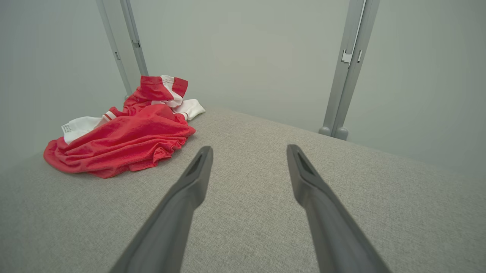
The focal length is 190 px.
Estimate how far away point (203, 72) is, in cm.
82.1
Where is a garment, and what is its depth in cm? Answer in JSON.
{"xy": [125, 140], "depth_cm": 31.0}
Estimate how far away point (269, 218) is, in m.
0.218
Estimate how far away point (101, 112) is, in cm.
89.3
